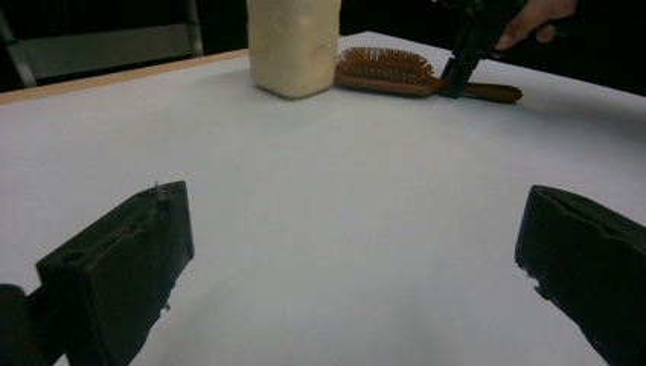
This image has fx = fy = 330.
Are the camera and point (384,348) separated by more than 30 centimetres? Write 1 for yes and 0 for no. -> 0
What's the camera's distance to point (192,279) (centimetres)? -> 17.2
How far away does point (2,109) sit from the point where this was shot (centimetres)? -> 31.1
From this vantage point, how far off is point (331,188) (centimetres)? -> 24.7
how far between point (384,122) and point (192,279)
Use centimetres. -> 24.8
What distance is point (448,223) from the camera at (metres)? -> 0.224
